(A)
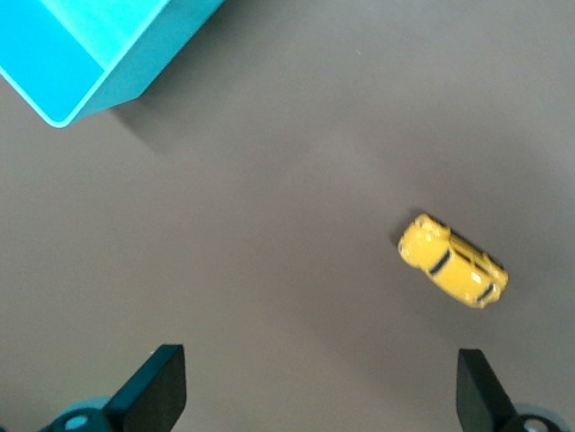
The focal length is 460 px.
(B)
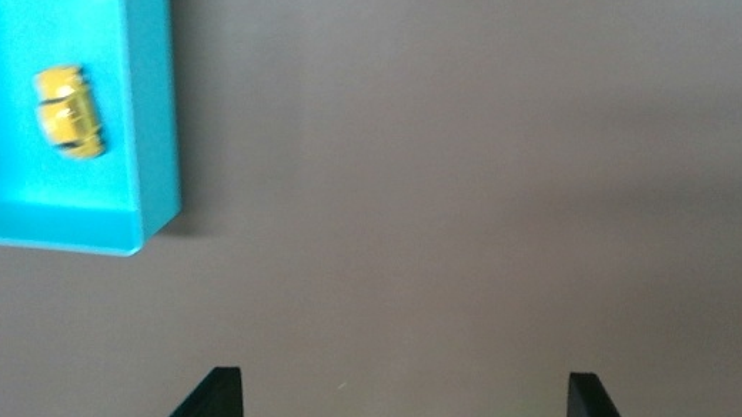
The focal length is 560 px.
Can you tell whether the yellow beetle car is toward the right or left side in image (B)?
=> left
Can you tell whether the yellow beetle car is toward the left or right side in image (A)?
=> right
